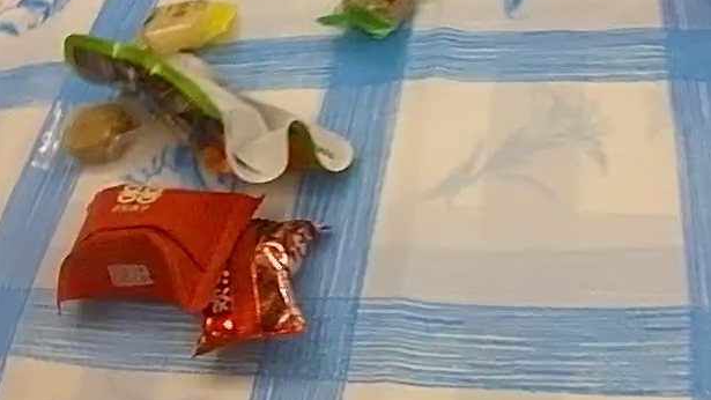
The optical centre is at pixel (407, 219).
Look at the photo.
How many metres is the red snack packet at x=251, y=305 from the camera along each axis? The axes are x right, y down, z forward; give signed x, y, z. (-0.046, 0.022, 0.238)
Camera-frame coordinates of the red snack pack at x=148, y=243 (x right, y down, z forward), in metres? (-0.078, 0.005, 0.244)
